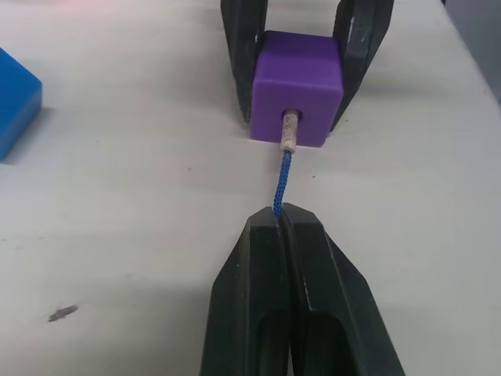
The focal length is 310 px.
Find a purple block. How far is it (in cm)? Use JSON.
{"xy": [298, 76], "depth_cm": 10.4}
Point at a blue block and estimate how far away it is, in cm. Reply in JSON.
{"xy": [19, 86], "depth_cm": 10.9}
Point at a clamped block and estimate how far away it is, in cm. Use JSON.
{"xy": [270, 59], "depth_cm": 10.8}
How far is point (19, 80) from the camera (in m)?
0.11
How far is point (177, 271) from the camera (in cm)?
9.8
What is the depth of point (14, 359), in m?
0.09
